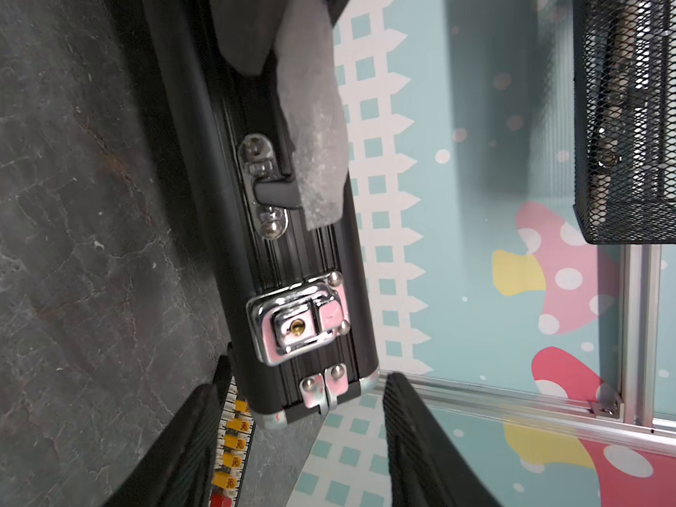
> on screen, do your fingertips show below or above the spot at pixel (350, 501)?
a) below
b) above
b
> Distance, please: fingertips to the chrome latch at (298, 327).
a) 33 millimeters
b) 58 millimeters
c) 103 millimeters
a
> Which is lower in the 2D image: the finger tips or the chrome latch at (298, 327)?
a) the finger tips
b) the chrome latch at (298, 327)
a
